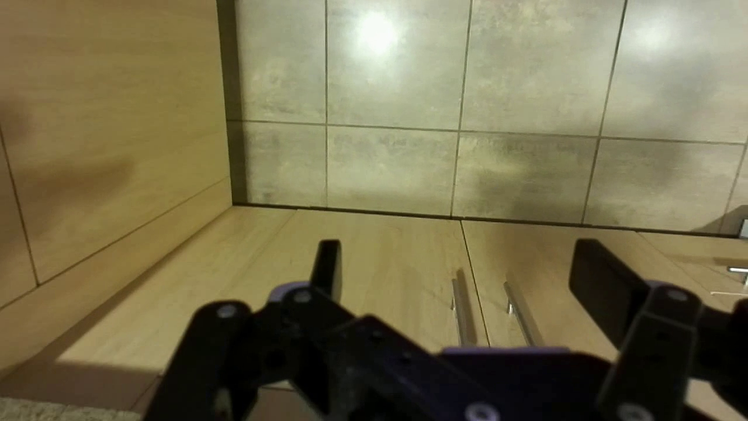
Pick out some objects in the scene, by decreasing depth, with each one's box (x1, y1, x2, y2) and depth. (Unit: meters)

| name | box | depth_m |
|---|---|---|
| light wooden cabinet | [640, 233, 748, 311] | 0.893 |
| light wooden cabinet | [463, 222, 743, 421] | 0.866 |
| light wooden cabinet | [0, 207, 488, 409] | 0.800 |
| light wooden cabinet | [0, 0, 228, 282] | 0.657 |
| light wooden cabinet | [0, 156, 36, 308] | 0.515 |

